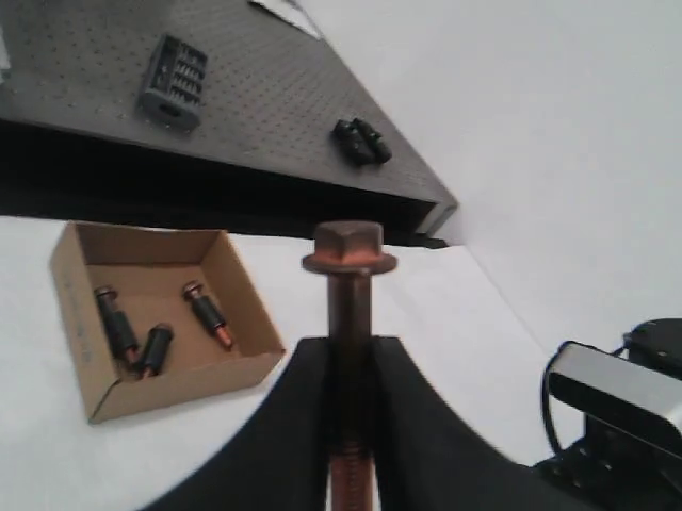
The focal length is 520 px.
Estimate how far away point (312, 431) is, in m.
0.080
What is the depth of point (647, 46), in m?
0.754
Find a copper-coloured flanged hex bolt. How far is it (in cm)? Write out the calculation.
Location: (207, 313)
Edge pixels: (187, 283), (231, 348)
Size in pixels = √((231 - 187)² + (348 - 283)²) = 78 px
Real size ≈ 7.3 cm
Distance = focal length × real size / size in pixels = 520 × 7.3 / 78 = 48.7 cm
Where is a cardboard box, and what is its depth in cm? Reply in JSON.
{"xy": [145, 263], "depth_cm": 49.5}
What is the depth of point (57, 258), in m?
0.425
